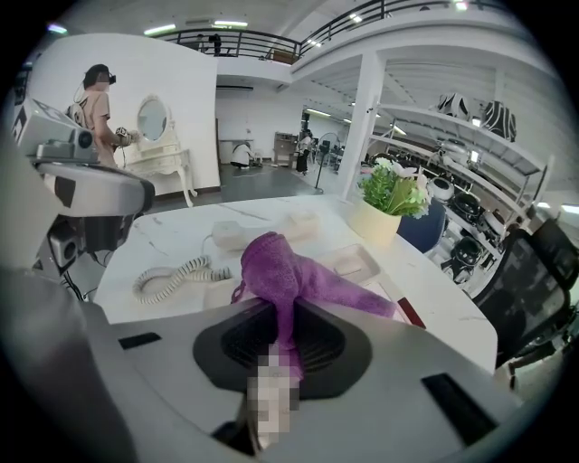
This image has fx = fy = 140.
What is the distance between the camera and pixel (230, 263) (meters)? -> roughly 0.207 meters
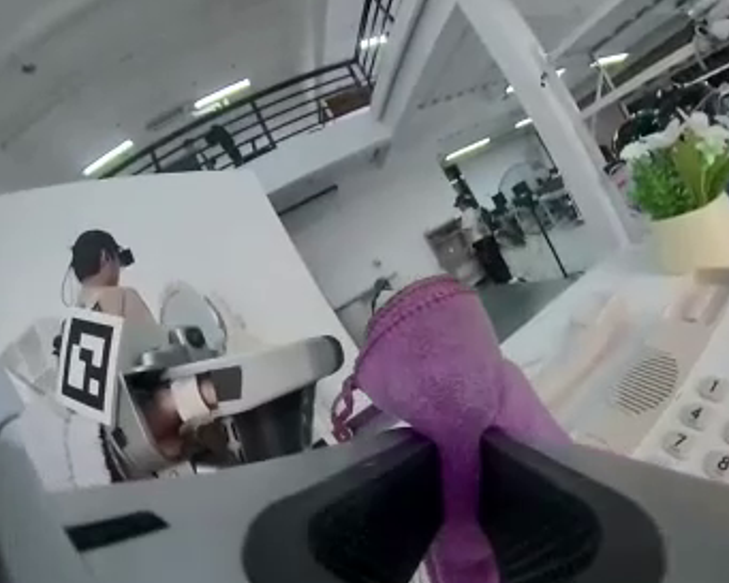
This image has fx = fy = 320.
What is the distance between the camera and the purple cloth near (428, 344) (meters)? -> roughly 0.104 meters
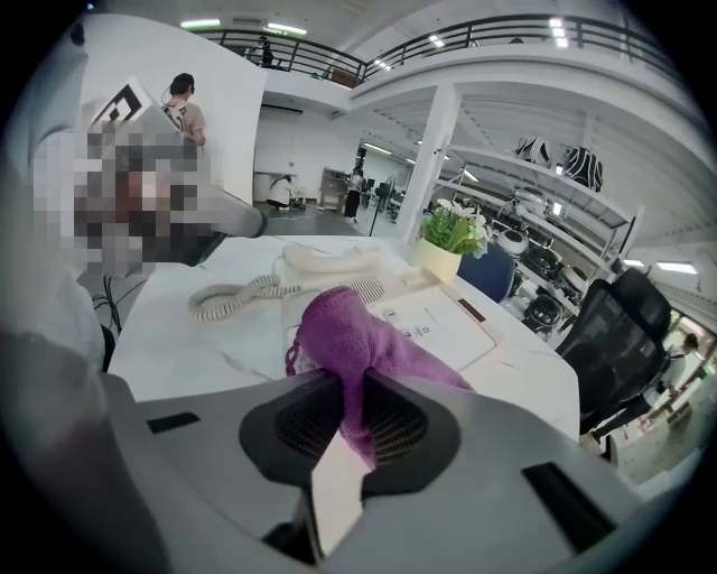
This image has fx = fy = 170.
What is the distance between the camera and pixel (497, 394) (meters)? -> roughly 0.162 meters
